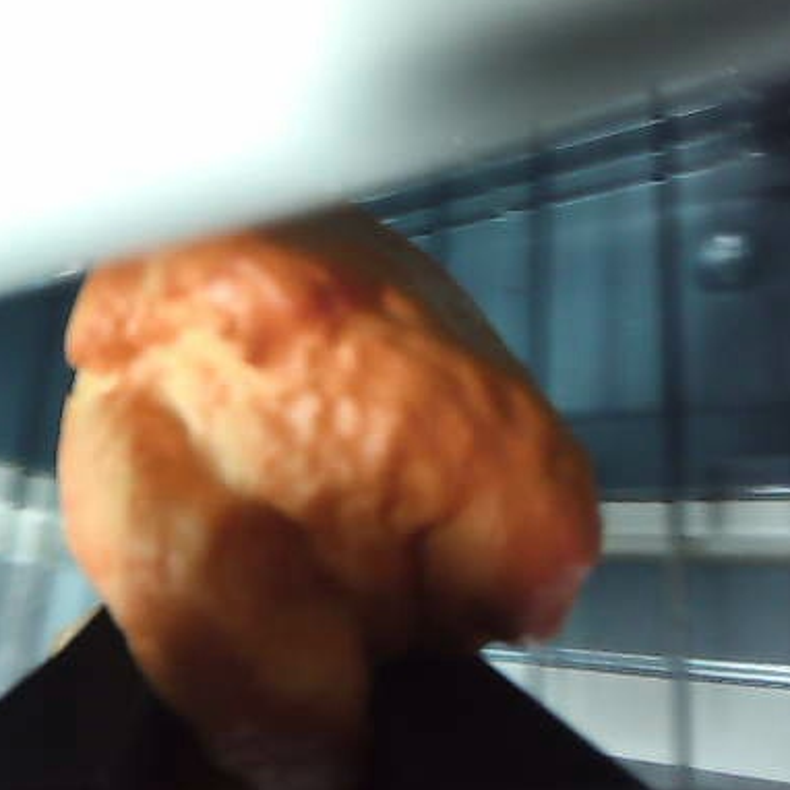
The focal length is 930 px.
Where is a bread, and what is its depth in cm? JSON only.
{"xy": [321, 482], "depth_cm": 7.6}
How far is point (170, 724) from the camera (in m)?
0.085
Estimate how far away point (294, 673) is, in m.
0.072
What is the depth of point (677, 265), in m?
0.218
